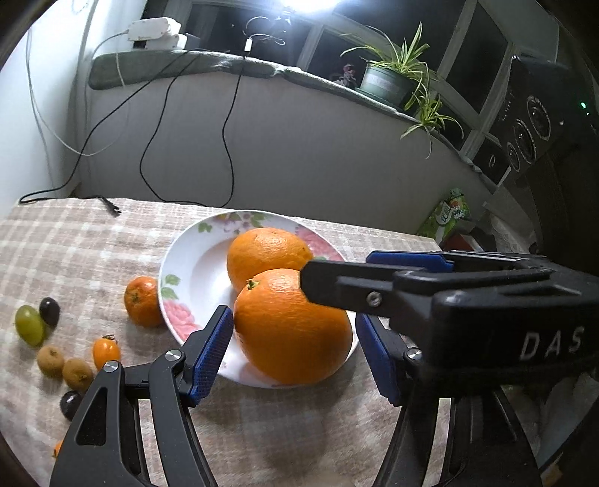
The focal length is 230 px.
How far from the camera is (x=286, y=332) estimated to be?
0.10m

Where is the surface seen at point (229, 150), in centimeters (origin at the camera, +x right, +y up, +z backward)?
(-15.0, 22.7, -48.0)

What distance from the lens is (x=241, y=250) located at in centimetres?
16.9

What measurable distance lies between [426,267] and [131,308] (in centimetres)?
20.6

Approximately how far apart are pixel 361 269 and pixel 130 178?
0.59 meters

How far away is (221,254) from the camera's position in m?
0.21

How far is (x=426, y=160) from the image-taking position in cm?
61.6

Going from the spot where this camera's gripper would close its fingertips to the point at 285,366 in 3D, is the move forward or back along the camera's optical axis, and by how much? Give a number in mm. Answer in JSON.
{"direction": "back", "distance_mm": 26}

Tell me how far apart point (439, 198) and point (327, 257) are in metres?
0.78

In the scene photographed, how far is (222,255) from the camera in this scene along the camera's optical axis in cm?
21.6

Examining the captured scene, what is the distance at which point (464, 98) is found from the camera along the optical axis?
3.702 feet

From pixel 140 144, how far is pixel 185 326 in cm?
47.0

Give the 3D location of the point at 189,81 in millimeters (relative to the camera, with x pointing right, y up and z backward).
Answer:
(-212, 335, -333)

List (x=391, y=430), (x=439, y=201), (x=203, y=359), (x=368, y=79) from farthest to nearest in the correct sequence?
(x=439, y=201), (x=368, y=79), (x=391, y=430), (x=203, y=359)

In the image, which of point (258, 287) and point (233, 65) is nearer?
point (258, 287)

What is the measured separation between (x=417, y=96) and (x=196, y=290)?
23.40 inches

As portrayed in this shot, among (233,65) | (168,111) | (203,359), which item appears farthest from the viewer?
(168,111)

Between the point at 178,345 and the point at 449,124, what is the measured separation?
6.835 ft

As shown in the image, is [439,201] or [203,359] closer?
[203,359]

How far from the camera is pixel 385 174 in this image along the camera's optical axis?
0.63 meters

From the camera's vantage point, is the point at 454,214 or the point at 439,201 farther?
the point at 439,201

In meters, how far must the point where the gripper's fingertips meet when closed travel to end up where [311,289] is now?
0.04

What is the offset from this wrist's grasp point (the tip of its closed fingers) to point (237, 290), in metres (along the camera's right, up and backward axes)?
(-0.044, 0.003, -0.041)

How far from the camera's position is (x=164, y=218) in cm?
24.1

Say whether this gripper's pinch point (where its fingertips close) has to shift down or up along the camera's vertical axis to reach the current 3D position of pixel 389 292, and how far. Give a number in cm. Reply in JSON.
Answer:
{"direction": "up", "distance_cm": 2.1}

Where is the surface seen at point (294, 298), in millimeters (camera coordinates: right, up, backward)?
(0, -24, -113)

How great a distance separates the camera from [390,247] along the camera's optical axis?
1.168ft
